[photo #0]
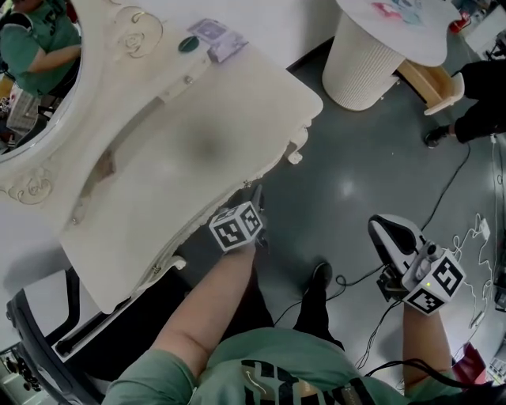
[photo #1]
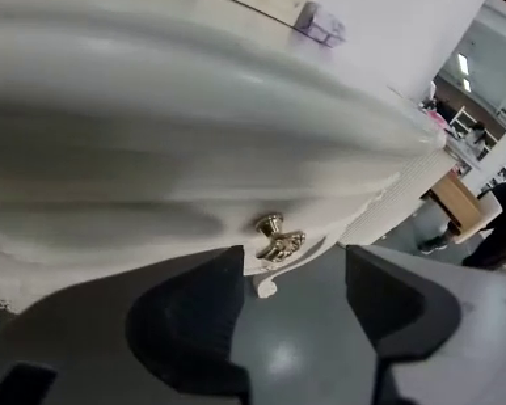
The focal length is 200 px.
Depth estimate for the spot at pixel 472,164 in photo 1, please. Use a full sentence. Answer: In camera coordinates, the spot at pixel 472,164 in photo 1 has a depth of 42.0 cm.
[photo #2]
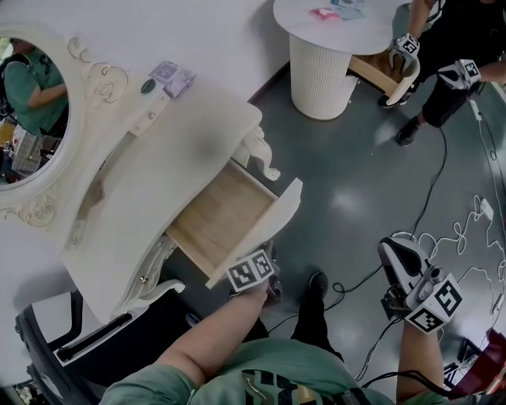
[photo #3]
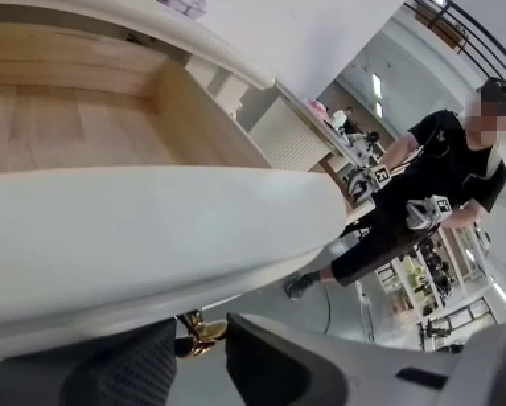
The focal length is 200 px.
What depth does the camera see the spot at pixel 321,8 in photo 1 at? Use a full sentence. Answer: Relative to the camera, the spot at pixel 321,8 in photo 1 sits at a depth of 22.3 cm.
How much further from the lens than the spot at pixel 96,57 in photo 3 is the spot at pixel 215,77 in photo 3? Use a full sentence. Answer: The spot at pixel 215,77 in photo 3 is more remote from the camera than the spot at pixel 96,57 in photo 3 by 14.1 cm.
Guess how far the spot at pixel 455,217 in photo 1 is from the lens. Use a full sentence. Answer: The camera is separated from the spot at pixel 455,217 in photo 1 by 55.7 cm.
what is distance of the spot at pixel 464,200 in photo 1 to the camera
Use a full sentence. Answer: The scene depth at the spot at pixel 464,200 in photo 1 is 51.6 cm.
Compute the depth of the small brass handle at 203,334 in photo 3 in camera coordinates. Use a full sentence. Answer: The camera is separated from the small brass handle at 203,334 in photo 3 by 8.8 cm.
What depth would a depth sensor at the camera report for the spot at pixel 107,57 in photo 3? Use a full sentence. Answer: The z-distance from the camera to the spot at pixel 107,57 in photo 3 is 17.7 cm.
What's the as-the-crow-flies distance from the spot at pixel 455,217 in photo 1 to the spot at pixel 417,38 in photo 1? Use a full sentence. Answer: The estimated distance from the spot at pixel 417,38 in photo 1 to the spot at pixel 455,217 in photo 1 is 82.8 cm.
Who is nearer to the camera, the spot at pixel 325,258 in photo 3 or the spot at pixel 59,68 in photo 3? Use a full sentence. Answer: For the spot at pixel 325,258 in photo 3 versus the spot at pixel 59,68 in photo 3, closer to the camera is the spot at pixel 59,68 in photo 3.
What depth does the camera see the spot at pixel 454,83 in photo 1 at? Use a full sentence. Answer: The z-distance from the camera to the spot at pixel 454,83 in photo 1 is 320.9 cm.
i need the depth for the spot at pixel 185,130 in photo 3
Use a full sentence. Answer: The depth of the spot at pixel 185,130 in photo 3 is 23.1 cm.
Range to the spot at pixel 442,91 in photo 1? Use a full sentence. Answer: The camera sees the spot at pixel 442,91 in photo 1 at a depth of 356.8 cm.
